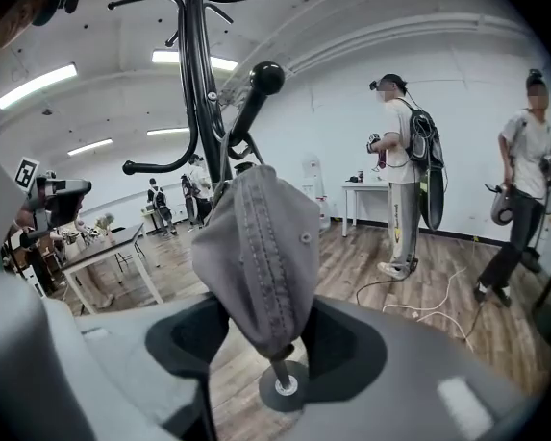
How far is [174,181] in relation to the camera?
172.37 inches

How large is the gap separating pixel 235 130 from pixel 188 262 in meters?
2.500

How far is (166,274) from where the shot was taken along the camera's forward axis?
69.23 inches

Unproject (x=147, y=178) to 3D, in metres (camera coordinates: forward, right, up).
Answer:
(3.705, -4.218, 1.436)

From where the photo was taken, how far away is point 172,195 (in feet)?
14.639

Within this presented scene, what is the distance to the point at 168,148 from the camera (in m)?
3.961

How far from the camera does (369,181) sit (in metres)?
1.992

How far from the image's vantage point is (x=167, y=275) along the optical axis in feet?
5.682

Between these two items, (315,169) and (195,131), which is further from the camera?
(315,169)

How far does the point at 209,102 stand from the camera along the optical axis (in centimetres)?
14.0

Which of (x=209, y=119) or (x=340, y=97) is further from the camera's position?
(x=340, y=97)

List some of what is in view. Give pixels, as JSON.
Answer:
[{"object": "coat rack", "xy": [200, 83]}, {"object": "cap", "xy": [259, 256]}]

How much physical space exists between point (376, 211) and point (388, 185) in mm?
782

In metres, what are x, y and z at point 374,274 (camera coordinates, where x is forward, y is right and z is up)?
(1.272, 1.002, -0.534)

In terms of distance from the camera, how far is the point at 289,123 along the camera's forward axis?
279.3 centimetres

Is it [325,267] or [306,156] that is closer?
[325,267]

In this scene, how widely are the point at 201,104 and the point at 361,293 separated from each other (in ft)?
4.878

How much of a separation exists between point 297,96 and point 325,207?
2329mm
